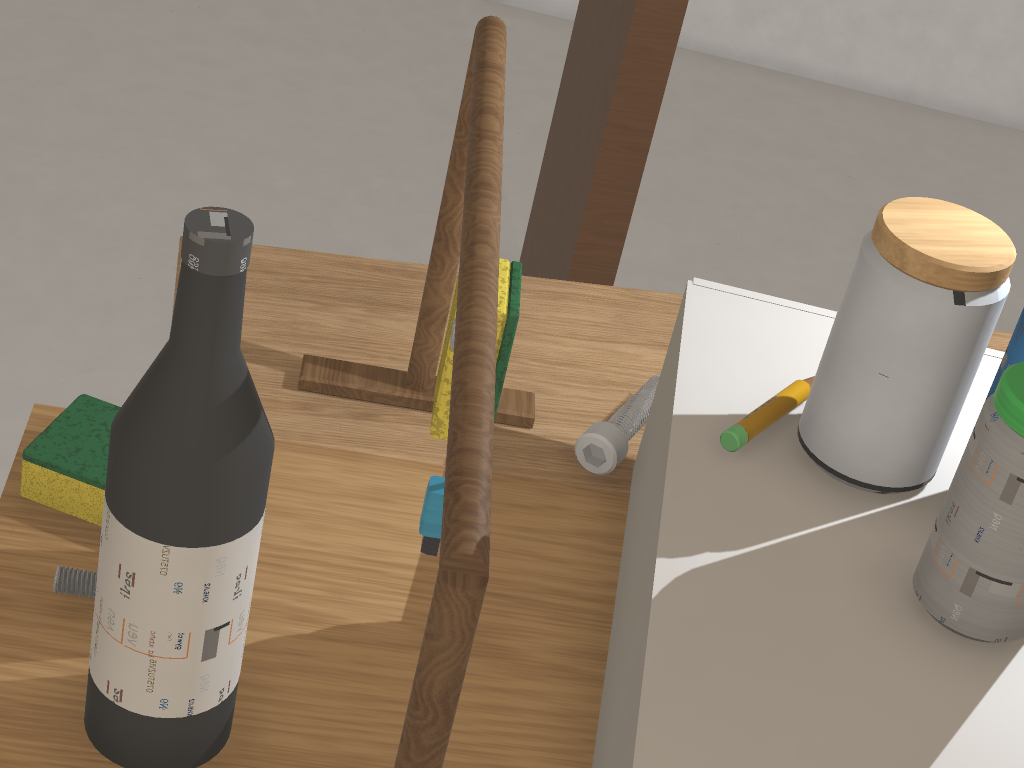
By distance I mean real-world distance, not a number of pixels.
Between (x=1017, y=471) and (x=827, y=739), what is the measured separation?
15.2cm

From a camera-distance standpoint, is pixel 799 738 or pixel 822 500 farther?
pixel 822 500

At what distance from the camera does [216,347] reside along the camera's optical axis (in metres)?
0.820

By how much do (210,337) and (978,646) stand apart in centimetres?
40.4

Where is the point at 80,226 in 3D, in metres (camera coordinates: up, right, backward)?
(0.253, -0.694, -2.979)

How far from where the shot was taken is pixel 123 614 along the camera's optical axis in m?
0.884

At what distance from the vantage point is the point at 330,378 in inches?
48.63

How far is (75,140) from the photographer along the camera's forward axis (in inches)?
126.18

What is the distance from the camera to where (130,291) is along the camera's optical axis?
285.2 cm

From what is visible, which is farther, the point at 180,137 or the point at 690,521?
the point at 180,137

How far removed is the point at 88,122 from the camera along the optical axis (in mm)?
3267

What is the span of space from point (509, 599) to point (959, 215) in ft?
1.134

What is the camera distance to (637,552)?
104.2cm

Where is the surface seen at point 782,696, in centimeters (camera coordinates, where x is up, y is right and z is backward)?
(-14.4, 12.5, -85.5)

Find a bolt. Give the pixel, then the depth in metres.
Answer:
[615, 432], 1.216 metres

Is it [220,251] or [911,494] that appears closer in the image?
[220,251]

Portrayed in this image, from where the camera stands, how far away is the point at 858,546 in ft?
3.156

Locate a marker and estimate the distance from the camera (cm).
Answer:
(766, 415), 102.6 cm

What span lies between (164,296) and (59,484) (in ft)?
5.958
